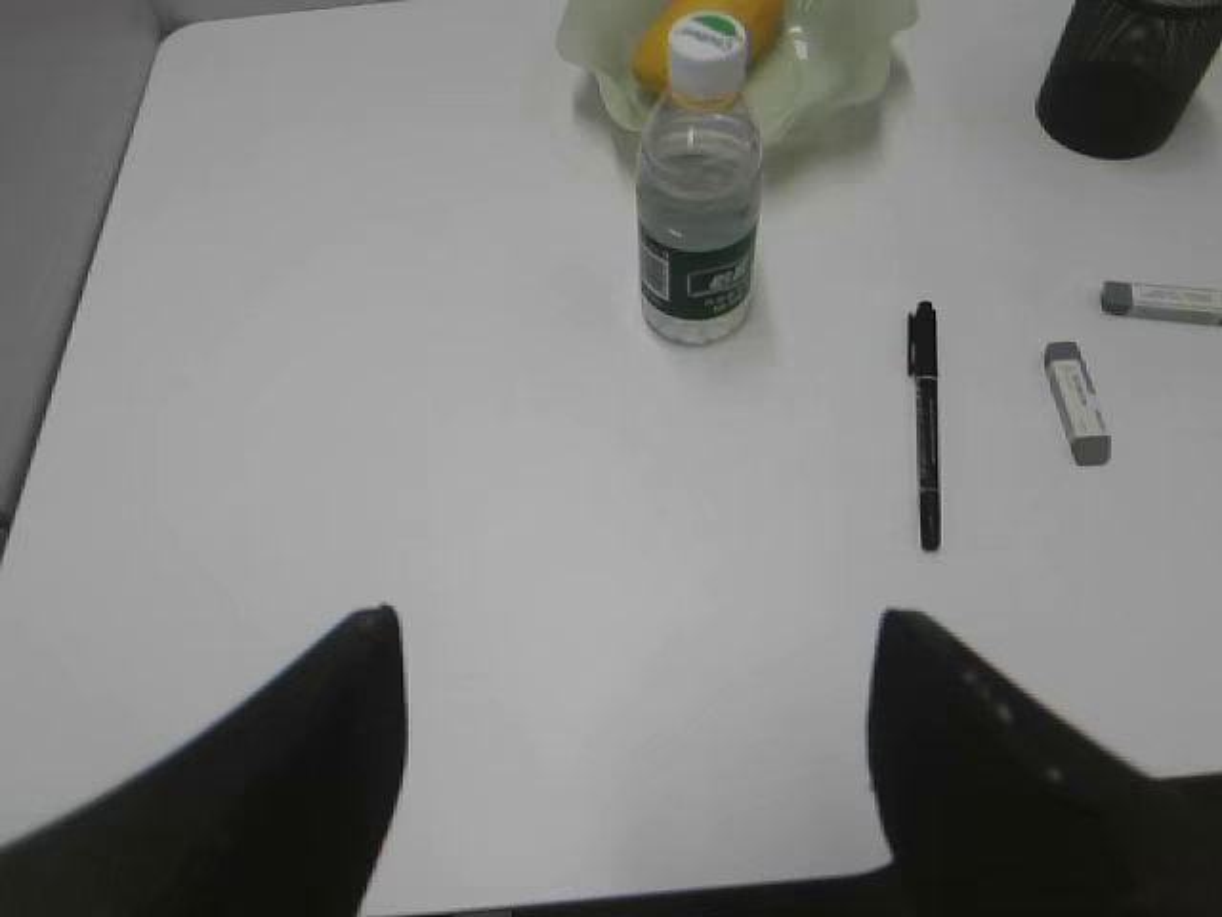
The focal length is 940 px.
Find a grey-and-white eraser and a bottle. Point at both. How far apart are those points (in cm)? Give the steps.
Grey-and-white eraser: at (1072, 383), depth: about 46.4 cm
Bottle: at (701, 153), depth: about 40.7 cm
Difference across the image: about 21.1 cm
Depth difference = 46.4 - 40.7 = 5.7 cm
Straight-line distance = sqrt(difference across the image^2 + depth difference^2) = sqrt(21.1^2 + 5.7^2) = 21.9 cm
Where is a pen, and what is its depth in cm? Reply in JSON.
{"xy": [923, 323], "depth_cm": 49.1}
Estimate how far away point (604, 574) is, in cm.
43.7
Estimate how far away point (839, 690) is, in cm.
40.2
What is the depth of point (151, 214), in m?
0.58
